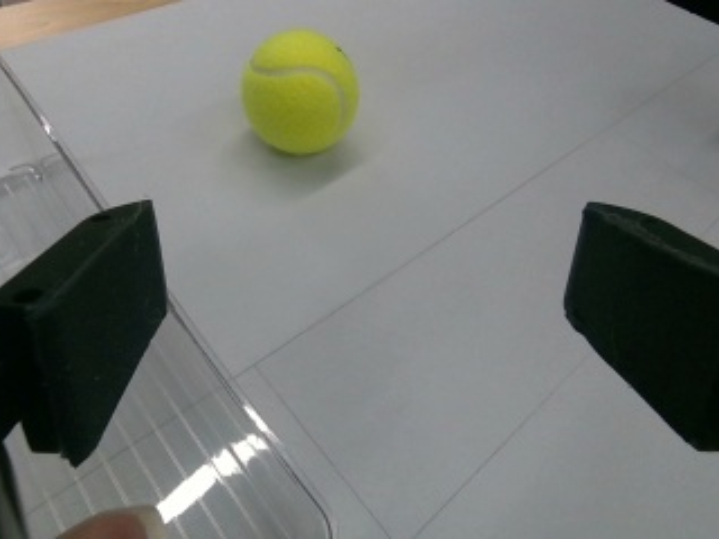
Kindly provide the distance between the point at (524,86) and the point at (113,452). [cm] Roughly is fine. Answer: Roughly 36 cm.
Kindly provide the distance between the point at (517,421) and the point at (156,117). [cm] Roughly is fine. Answer: Roughly 27 cm.
Kindly provide the distance between the point at (281,25) and the point at (295,48). [cm] Roughly is fine. Answer: Roughly 16 cm.
Range to the point at (295,48)? [cm] Roughly is fine. Answer: Its depth is about 25 cm.
Please report the distance between the lens and the point at (517,421). [cm] Roughly is fine. Answer: It's roughly 21 cm from the lens.
How far off is the point at (156,117) from whoever took this picture? [cm] Roughly is fine. Answer: 30 cm from the camera.
From the camera's viewpoint, is the point at (475,403) closer in than the point at (524,86)? (yes/no) Answer: yes
